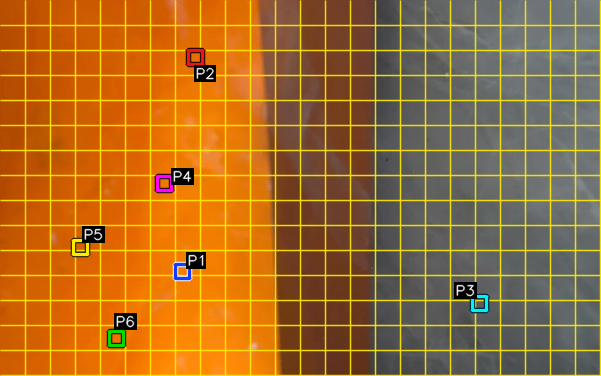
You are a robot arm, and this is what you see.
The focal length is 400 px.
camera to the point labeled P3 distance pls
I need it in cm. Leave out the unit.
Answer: 11.3
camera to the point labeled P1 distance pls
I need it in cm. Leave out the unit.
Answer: 6.2
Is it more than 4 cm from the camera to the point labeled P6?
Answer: yes
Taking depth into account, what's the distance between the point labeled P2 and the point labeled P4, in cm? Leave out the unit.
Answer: 2.0
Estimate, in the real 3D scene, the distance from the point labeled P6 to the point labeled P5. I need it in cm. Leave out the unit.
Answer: 1.6
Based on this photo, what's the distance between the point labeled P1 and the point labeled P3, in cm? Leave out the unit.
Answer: 9.0
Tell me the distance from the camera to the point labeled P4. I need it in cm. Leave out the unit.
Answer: 6.6
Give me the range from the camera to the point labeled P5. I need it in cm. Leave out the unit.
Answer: 6.9
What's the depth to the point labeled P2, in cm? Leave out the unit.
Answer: 6.8
